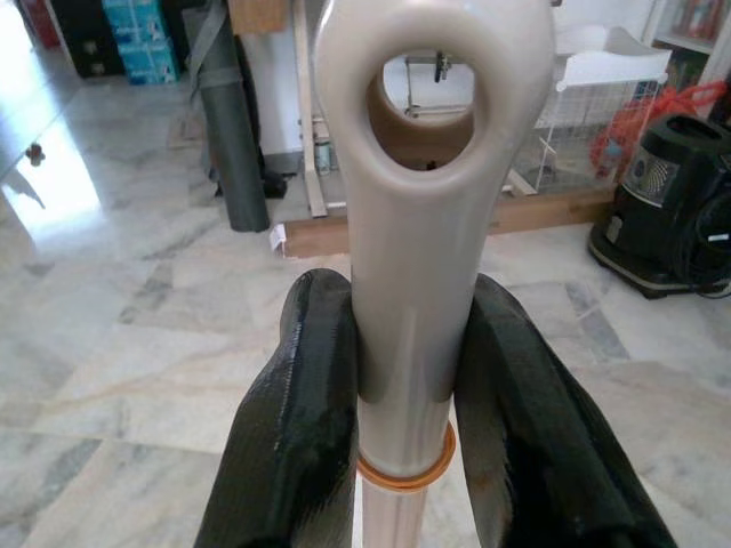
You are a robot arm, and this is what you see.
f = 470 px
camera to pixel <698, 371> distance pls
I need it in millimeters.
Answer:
Pixel <698, 371> sits about 1032 mm away.
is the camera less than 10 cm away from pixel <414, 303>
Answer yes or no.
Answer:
Yes
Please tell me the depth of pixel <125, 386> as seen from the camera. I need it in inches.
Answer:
Estimated at 39.5 in.
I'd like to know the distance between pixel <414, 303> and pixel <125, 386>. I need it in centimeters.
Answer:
Around 110.6 cm.
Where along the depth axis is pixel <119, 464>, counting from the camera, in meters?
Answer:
That's 0.870 m.
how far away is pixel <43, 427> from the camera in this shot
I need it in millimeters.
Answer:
Approximately 929 mm.
